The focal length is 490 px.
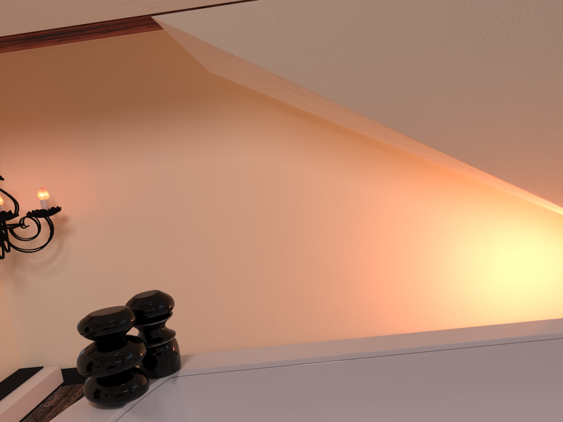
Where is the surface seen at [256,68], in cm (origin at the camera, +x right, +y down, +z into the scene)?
(-7, -48, 145)

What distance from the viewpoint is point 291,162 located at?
8.68 ft

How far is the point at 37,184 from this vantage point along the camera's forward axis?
108 inches

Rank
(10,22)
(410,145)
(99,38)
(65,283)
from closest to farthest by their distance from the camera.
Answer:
(10,22), (99,38), (410,145), (65,283)

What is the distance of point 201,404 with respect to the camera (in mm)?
1238

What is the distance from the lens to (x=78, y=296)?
284cm

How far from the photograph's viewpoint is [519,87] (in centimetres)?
147

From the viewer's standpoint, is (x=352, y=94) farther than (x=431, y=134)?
No

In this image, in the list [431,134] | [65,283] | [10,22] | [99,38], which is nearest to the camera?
[10,22]

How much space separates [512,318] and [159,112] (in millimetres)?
2265

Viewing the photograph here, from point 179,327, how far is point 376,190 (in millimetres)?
1372

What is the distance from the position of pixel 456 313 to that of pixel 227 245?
134cm

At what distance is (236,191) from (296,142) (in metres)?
0.42

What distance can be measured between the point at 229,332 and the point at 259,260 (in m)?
0.47

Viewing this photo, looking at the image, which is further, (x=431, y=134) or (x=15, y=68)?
(x=15, y=68)

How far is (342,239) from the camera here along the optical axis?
270cm

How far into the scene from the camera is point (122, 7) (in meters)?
1.26

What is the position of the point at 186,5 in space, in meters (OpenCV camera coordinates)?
(-0.25, -0.59, 1.27)

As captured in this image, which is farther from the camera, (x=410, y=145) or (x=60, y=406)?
(x=60, y=406)

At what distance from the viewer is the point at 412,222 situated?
2.66m

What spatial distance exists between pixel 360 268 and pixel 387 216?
323 millimetres

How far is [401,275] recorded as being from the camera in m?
2.71

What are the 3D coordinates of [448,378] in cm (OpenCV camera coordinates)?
(41, 36, 119)
